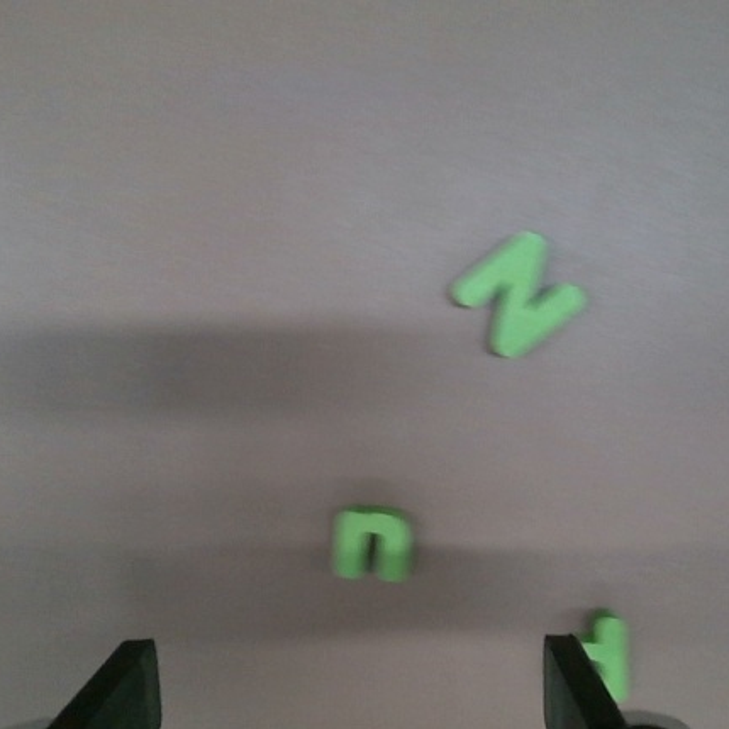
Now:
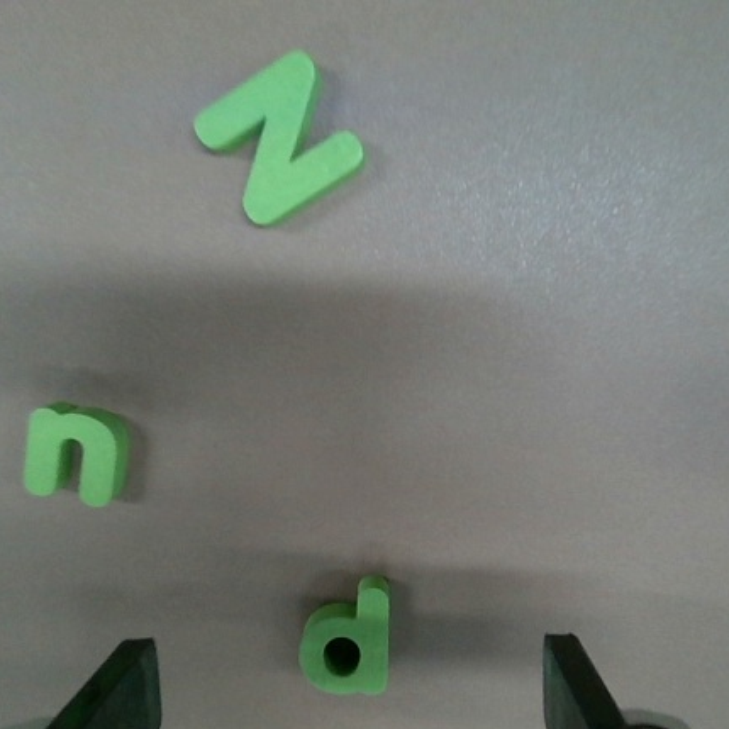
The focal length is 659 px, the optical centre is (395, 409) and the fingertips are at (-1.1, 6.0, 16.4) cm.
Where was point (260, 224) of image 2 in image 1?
[506, 355]
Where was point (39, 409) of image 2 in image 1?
[343, 511]
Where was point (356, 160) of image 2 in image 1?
[582, 304]
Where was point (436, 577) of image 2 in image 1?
[652, 605]
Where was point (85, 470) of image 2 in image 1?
[384, 555]
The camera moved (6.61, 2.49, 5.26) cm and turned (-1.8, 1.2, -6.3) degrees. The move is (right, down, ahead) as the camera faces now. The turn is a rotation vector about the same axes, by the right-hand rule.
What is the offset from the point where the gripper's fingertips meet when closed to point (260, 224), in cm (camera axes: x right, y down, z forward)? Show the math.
In image 1: (506, 355)
Lens distortion: small
Without the rotation = (506, 355) rotated by (1.8, -1.2, 6.3) degrees = (499, 346)
Shift in x = 499 - 260 = 239 px
Pixels from centre = 499 - 395 = 104 px
Depth = (focal length × move right - pixels from centre × move ahead) / shift = (659 × 6.61 - 104 × 5.26) / 239 = (4355.99 - 547.04) / 239 = 3808.95 / 239 = 15.9 cm
Right of the camera = (x - centre x) × depth / focal length = (260 - 395) × 15.9 / 659 = -3.3 cm
Down from the camera = (y - centre y) × depth / focal length = (224 - 409) × 15.9 / 659 = -4.5 cm
From the fingertips = (right, down, depth) - fingertips = (-3.3, -4.5, 15.9) - (-1.1, 6.0, 16.4) = (-2.2, -10.5, -0.5) cm
Between the fingers? no
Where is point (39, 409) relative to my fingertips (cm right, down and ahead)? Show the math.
In image 1: (343, 511)
Lens distortion: small
Without the rotation = (343, 511) rotated by (1.8, -1.2, 6.3) degrees = (320, 483)
Shift in x = 320 - 39 = 281 px
Pixels from centre = 320 - 395 = -75 px
Depth = (focal length × move right - pixels from centre × move ahead) / shift = (659 × 6.61 - (-75) × 5.26) / 281 = (4355.99 - (-394.5)) / 281 = 4750.49 / 281 = 16.9 cm
Right of the camera = (x - centre x) × depth / focal length = (39 - 395) × 16.9 / 659 = -9.1 cm
Down from the camera = (y - centre y) × depth / focal length = (409 - 409) × 16.9 / 659 = 0.0 cm
From the fingertips = (right, down, depth) - fingertips = (-9.1, 0.0, 16.9) - (-1.1, 6.0, 16.4) = (-8.0, -6.0, 0.5) cm
Between the fingers? no
